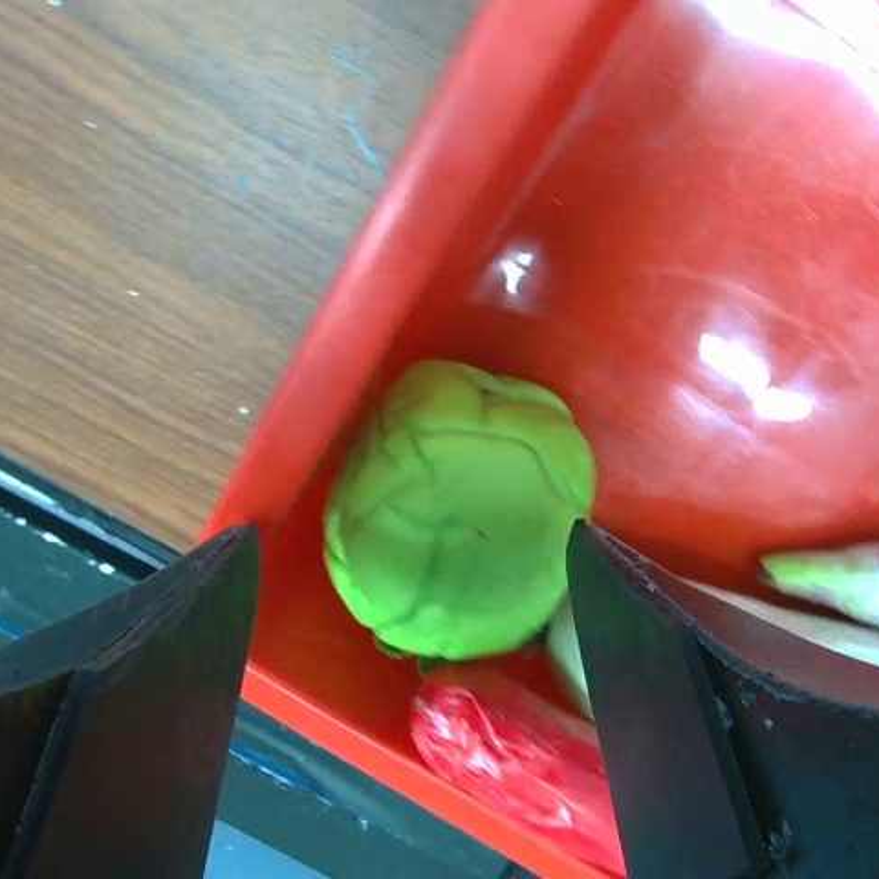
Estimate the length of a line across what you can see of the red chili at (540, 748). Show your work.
Physical size: about 2.7 cm
Opposite edges: (500, 813), (563, 712)
Size in pixels = sqrt((563 - 500)^2 + (813 - 712)^2) = 119 px
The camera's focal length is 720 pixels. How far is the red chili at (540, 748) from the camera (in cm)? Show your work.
Distance from the camera = focal length * physical size / size in pixels = 720 * 2.7 / 119 = 16.3 cm
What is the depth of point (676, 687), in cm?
8.6
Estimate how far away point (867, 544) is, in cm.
19.6
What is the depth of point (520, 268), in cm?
18.7
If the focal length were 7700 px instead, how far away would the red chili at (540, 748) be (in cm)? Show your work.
Distance from the camera = focal length * physical size / size in pixels = 7700 * 2.7 / 119 = 174.7 cm
